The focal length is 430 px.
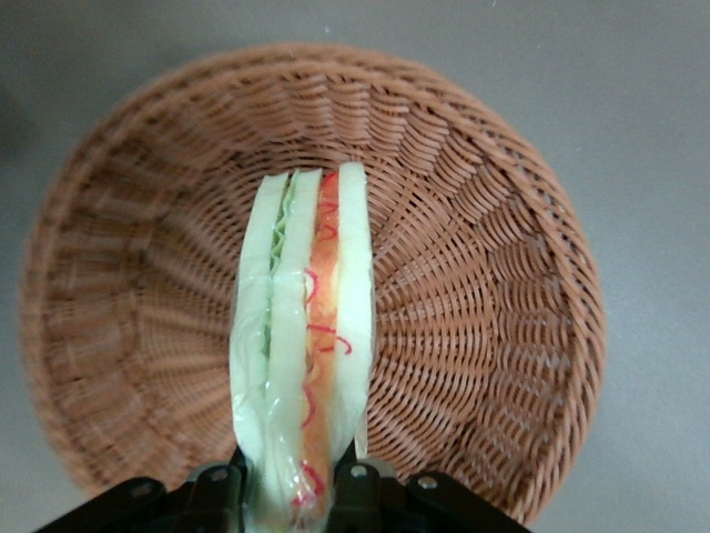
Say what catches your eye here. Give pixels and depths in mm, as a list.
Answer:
- sandwich (305,355): 132 mm

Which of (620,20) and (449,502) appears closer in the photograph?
(449,502)

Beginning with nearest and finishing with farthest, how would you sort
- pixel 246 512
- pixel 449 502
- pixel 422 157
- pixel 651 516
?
pixel 449 502 < pixel 246 512 < pixel 422 157 < pixel 651 516

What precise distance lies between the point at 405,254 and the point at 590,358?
108 millimetres

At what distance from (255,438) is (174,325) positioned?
0.152 metres

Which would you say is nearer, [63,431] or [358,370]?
[358,370]

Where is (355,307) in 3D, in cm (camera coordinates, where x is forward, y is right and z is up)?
(14.0, -0.1, -1.1)

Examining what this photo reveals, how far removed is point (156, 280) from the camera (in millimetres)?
251

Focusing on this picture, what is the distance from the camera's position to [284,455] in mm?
123

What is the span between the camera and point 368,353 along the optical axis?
0.450ft

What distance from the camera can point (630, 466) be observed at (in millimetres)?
272

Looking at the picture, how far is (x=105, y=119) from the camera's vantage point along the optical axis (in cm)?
19.9

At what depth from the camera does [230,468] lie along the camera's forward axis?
117mm

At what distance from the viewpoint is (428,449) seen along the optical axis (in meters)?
0.262

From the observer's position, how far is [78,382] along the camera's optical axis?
0.745 feet

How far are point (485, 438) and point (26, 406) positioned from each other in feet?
0.977

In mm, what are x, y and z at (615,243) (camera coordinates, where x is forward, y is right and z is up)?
(253, 152, 17)

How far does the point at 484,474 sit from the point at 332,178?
0.606ft
